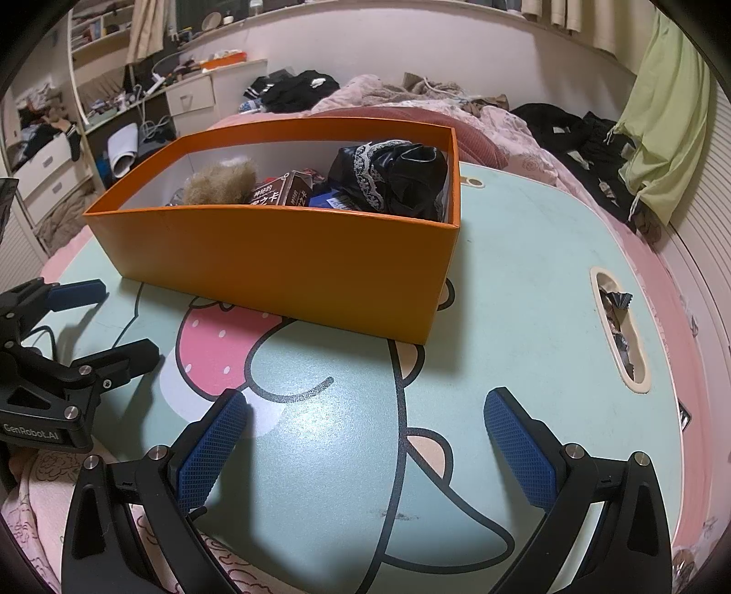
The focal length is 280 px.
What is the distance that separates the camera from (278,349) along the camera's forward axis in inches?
5.04

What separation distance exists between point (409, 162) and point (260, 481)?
15.7cm

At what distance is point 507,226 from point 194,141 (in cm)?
29.0

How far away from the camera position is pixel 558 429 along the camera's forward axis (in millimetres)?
97

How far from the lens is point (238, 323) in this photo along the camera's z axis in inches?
5.38

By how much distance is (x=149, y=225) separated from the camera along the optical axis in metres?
0.11

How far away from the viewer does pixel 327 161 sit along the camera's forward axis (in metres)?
0.19

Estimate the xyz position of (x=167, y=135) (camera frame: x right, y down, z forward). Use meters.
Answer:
(-1.150, -1.016, 1.100)

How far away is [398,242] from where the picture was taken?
89mm

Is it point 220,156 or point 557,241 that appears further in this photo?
point 220,156

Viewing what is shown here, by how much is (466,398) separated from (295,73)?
156.2 centimetres

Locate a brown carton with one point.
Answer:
[283,193]

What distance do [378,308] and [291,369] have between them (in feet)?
0.16

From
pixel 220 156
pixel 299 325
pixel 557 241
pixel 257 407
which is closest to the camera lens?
pixel 257 407

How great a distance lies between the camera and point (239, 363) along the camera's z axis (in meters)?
0.12

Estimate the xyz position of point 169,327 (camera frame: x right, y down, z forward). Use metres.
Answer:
(-0.115, 0.010, 0.137)

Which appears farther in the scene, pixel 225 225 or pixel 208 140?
pixel 208 140

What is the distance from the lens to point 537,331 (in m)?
0.13
